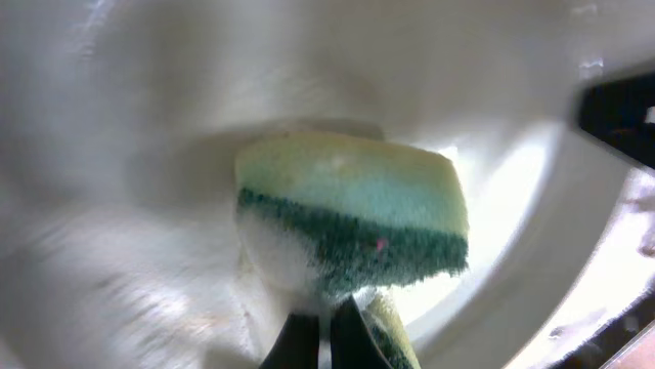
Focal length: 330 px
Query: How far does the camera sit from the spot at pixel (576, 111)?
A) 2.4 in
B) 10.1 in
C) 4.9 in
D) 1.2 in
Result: C
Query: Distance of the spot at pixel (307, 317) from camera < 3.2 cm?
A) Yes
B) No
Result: B
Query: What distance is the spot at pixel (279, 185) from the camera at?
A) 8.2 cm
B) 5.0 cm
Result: A
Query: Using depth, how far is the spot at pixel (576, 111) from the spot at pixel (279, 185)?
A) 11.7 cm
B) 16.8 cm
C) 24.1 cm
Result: A
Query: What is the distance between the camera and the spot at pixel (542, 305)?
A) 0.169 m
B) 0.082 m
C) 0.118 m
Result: A
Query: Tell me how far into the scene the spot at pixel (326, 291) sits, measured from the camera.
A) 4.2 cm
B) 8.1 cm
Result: B
